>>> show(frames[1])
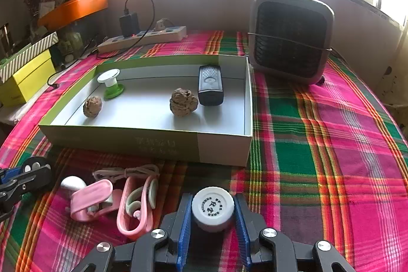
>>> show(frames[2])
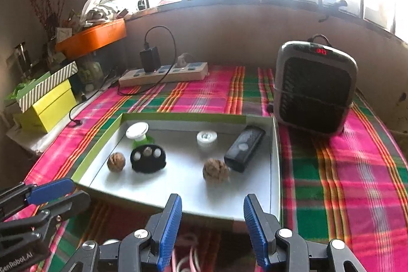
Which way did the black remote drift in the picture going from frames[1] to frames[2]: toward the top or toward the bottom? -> toward the bottom
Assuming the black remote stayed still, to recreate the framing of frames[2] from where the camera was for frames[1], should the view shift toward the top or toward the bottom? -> toward the top
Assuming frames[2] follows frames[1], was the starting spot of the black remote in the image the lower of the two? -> no
